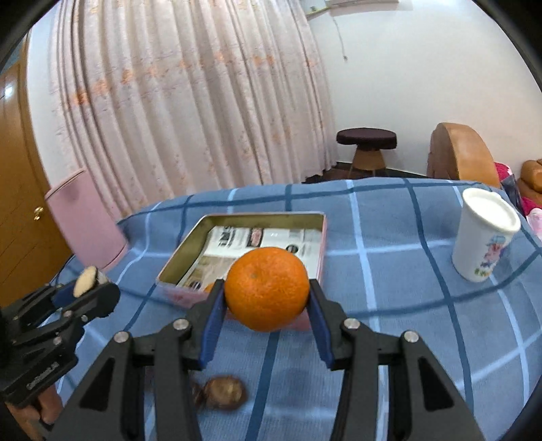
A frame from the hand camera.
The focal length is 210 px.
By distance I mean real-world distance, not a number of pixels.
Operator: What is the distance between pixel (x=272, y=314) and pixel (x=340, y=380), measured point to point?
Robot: They're about 12.3cm apart.
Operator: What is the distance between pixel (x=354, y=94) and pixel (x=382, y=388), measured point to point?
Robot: They're about 256.5cm apart.
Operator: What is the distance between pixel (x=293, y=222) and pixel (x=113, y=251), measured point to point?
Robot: They're about 39.9cm apart.
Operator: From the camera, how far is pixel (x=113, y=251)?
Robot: That's 38.2cm.
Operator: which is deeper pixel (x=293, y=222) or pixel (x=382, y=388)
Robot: The farther one is pixel (x=293, y=222).
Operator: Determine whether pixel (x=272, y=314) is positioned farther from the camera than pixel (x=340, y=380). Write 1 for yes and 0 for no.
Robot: 0
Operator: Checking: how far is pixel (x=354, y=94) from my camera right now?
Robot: Roughly 181.7cm.
